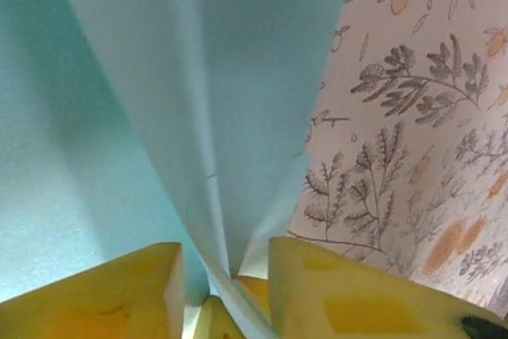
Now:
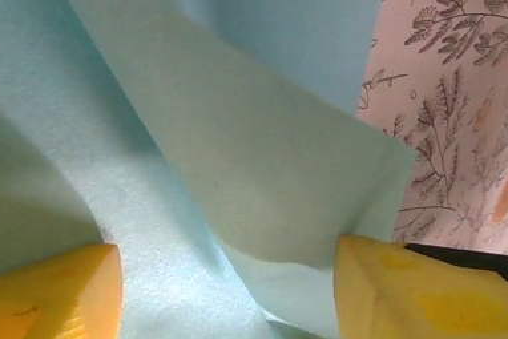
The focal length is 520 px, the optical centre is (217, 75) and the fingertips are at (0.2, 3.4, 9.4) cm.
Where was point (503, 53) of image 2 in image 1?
[444, 117]
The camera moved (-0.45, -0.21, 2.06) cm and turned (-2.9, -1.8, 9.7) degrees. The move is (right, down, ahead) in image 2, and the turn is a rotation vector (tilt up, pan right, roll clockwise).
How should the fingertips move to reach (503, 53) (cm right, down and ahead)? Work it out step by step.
Same point in image 1: (444, 117)
Lens distortion: small
Corrected for the turn = (444, 117) rotated by (2.9, 1.8, -9.7) degrees = (465, 50)
Shift in x = 465 - 503 = -38 px
Pixels from centre = 465 - 217 = 248 px
Depth = (focal length × move right - pixels from centre × move ahead) / shift = (520 × (-0.45) - 248 × 2.06) / (-38) = (-234 - 510.88) / (-38) = -744.88 / (-38) = 19.6 cm
Right of the camera = (x - centre x) × depth / focal length = (503 - 217) × 19.6 / 520 = 10.8 cm
Down from the camera = (y - centre y) × depth / focal length = (53 - 75) × 19.6 / 520 = -0.8 cm
From the fingertips = (right, down, depth) - fingertips = (10.8, -0.8, 19.6) - (0.2, 3.4, 9.4) = (10.6, -4.2, 10.2) cm
Would closing now pinch that exact spot? no
